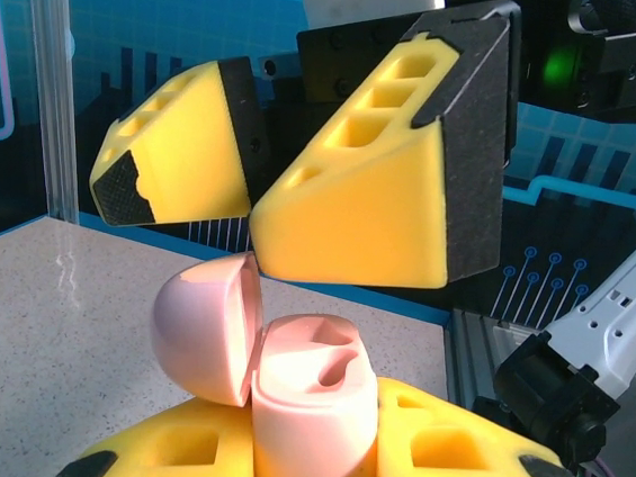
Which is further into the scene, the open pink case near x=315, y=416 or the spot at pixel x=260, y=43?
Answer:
The spot at pixel x=260, y=43.
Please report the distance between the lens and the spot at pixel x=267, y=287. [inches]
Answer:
26.8 in.
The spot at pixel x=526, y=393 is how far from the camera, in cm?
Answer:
37.0 cm.
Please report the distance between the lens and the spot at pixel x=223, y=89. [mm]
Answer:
150 mm.
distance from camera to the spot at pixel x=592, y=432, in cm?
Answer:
34.7 cm.
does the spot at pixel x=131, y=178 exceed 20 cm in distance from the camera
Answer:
No.
